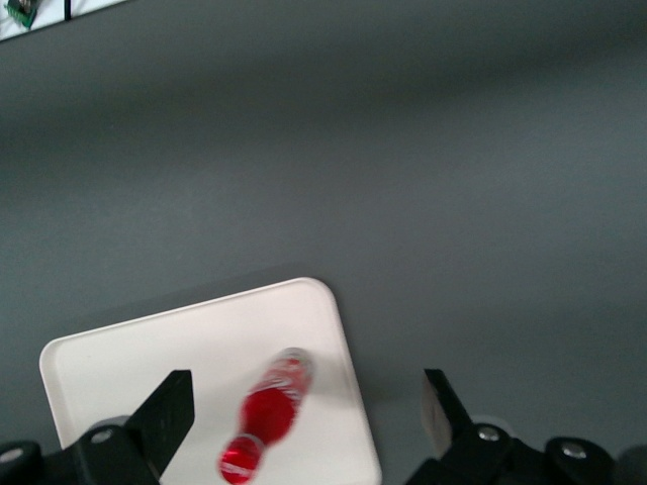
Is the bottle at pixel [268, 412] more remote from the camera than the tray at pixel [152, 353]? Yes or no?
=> No.
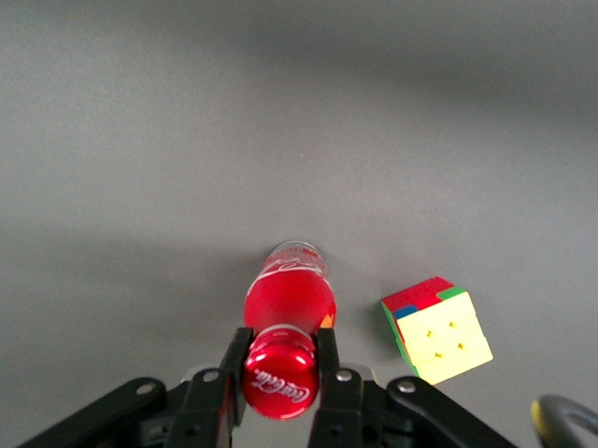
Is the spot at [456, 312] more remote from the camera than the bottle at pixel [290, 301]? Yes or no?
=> Yes.
